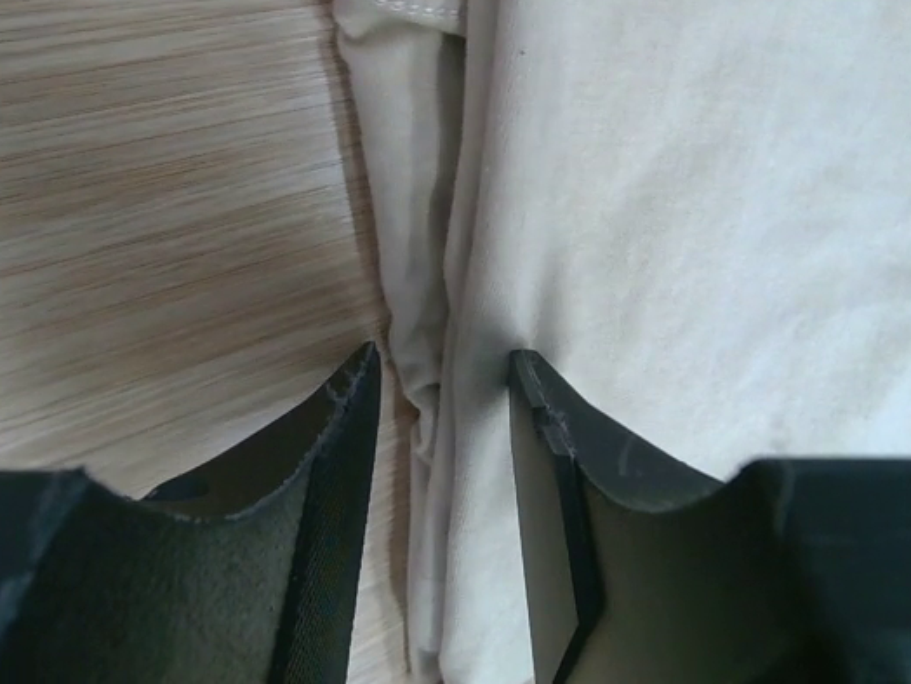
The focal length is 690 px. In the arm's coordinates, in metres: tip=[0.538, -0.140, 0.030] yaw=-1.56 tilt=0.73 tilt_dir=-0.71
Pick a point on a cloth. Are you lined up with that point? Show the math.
Cloth: at (687, 96)
Spot straight below the gripper: (447, 353)
Error right in the picture: about 0.063 m
Error up in the picture: about 0.051 m
Picture right, in the arm's axes = (cos(yaw), sin(yaw)) = (cos(-1.56), sin(-1.56)) = (0.011, -1.000)
Picture up, in the arm's axes = (-sin(yaw), cos(yaw)) = (1.000, 0.011)
Move = error right * picture right + error up * picture up = 0.063 * (0.011, -1.000) + 0.051 * (1.000, 0.011) = (0.052, -0.062) m
Target = tip + move = (0.538, -0.140) + (0.052, -0.062) = (0.590, -0.202) m
Distance to move = sqrt(0.052^2 + (-0.062)^2) = 0.081 m
Lined up (within 0.02 m)? 0.081 >= 0.02, so no
